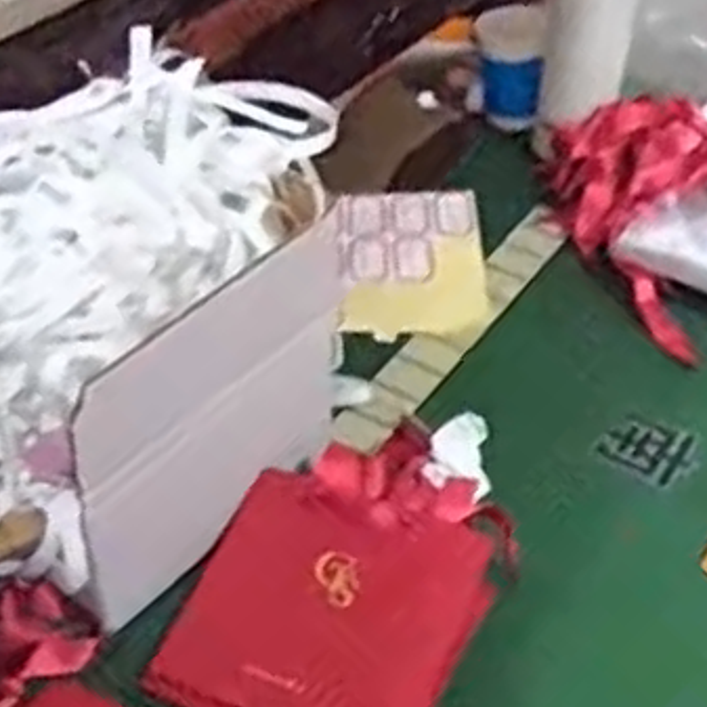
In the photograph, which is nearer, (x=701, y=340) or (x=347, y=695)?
(x=347, y=695)

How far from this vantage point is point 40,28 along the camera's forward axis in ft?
2.09

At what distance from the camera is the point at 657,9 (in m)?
2.21

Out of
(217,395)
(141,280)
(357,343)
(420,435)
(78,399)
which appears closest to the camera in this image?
(78,399)

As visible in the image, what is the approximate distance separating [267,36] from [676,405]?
0.35 m

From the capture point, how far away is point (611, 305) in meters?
0.84

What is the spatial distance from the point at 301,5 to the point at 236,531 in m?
0.34

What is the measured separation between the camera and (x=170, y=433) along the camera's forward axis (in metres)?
0.61

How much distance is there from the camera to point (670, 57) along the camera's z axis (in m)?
2.20

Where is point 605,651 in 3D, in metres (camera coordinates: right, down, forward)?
(0.133, 0.158, 0.621)

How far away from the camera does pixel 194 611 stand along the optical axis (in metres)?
0.63

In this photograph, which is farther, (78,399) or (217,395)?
(217,395)

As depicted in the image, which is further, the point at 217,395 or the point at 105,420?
the point at 217,395

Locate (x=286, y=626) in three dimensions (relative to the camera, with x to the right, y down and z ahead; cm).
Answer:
(-3.6, 14.4, 62.0)

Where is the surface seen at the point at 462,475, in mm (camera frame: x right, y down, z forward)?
(64, 72, 698)

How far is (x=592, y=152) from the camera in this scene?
0.90 m

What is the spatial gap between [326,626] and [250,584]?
0.05 metres

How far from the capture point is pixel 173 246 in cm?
56.5

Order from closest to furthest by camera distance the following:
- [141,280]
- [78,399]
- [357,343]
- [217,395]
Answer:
[78,399] < [141,280] < [217,395] < [357,343]

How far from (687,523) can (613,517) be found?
45mm

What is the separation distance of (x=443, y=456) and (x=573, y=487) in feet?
0.26

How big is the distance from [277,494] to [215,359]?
4.32 inches

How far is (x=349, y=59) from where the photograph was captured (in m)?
0.90
